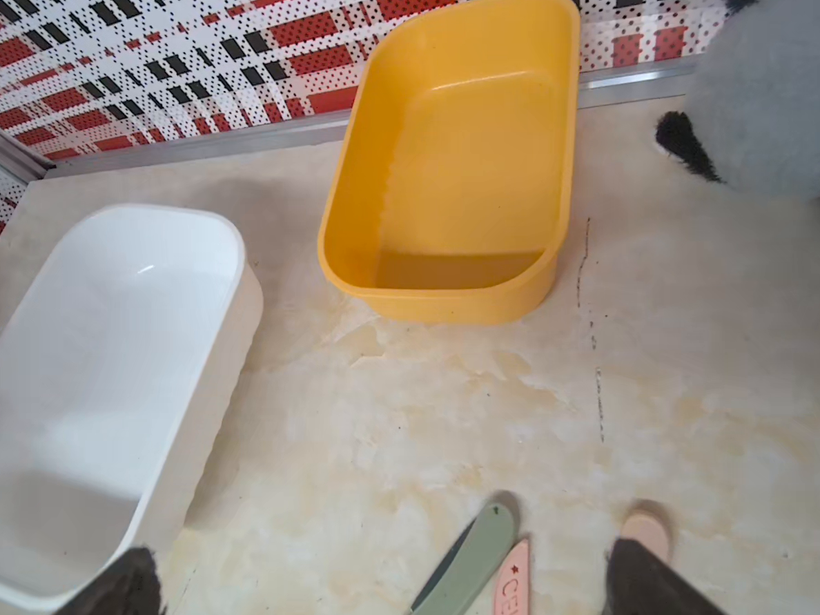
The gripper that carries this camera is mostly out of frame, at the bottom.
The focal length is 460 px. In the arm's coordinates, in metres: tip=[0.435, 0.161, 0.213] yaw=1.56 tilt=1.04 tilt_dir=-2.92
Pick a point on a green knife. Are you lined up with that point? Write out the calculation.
Green knife: at (475, 556)
Where the gripper would land if lowered vertically: (505, 604)
Error right in the image ≈ -0.013 m
Error up in the image ≈ 0.022 m
Image right, in the arm's axes = (cos(yaw), sin(yaw)) = (cos(1.56), sin(1.56)) = (0.011, 1.000)
Image up, in the arm's axes = (-sin(yaw), cos(yaw)) = (-1.000, 0.011)
Move = error right × image right + error up × image up = -0.013 × (0.011, 1.000) + 0.022 × (-1.000, 0.011) = (-0.022, -0.013) m
New position = tip + move = (0.435, 0.161) + (-0.022, -0.013) = (0.413, 0.148) m
Distance to move = √((-0.022)² + (-0.013)²) = 0.026 m
Lined up (within 0.02 m)? 0.026 ≥ 0.02, so no
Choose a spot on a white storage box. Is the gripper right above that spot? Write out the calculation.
White storage box: at (112, 369)
Where the gripper would land if lowered vertically: (505, 604)
Error right in the image ≈ -0.289 m
Error up in the image ≈ 0.155 m
Image right, in the arm's axes = (cos(yaw), sin(yaw)) = (cos(1.56), sin(1.56)) = (0.011, 1.000)
Image up, in the arm's axes = (-sin(yaw), cos(yaw)) = (-1.000, 0.011)
Move = error right × image right + error up × image up = -0.289 × (0.011, 1.000) + 0.155 × (-1.000, 0.011) = (-0.158, -0.287) m
New position = tip + move = (0.435, 0.161) + (-0.158, -0.287) = (0.277, -0.126) m
Distance to move = √((-0.158)² + (-0.287)²) = 0.328 m
Lined up (within 0.02 m)? 0.328 ≥ 0.02, so no
